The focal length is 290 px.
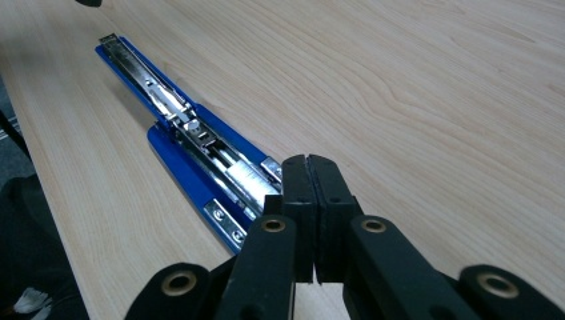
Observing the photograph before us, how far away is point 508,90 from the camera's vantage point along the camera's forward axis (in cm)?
23.5

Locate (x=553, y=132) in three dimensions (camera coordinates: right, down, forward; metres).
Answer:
(0.196, -0.020, 0.208)

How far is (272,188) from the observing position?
0.504 feet

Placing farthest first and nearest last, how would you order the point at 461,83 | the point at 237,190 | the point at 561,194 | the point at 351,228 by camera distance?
the point at 461,83 > the point at 561,194 > the point at 237,190 > the point at 351,228

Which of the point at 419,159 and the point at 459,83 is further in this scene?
the point at 459,83

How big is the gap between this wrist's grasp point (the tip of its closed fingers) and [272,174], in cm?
6.8

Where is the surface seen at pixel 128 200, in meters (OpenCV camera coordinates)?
(-0.101, 0.027, 0.191)

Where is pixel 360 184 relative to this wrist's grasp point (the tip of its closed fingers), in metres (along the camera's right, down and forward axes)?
(0.043, 0.010, 0.078)

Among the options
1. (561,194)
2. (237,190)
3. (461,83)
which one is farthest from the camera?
(461,83)

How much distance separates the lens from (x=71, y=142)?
223mm

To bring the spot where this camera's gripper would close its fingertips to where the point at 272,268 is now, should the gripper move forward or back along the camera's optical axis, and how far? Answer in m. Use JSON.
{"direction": "back", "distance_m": 0.056}

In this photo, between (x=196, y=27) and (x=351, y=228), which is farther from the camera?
(x=196, y=27)

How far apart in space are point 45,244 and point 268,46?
0.266 metres

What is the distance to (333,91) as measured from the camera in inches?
9.57

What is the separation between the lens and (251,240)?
0.064 meters

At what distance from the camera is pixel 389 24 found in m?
0.296

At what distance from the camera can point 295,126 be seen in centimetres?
22.3

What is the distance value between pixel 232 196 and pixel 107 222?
0.286 feet

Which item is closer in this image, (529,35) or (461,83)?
(461,83)

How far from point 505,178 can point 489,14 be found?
21.0 cm

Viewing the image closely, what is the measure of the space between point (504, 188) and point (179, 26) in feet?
1.074

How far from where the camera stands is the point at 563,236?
6.49 inches

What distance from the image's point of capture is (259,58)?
10.77 inches

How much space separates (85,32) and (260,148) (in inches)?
10.08

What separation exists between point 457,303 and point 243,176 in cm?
12.3

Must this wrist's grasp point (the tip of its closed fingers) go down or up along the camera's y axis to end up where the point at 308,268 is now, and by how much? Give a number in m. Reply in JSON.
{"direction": "down", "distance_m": 0.023}

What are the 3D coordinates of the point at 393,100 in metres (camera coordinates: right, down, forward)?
(0.091, -0.048, 0.234)
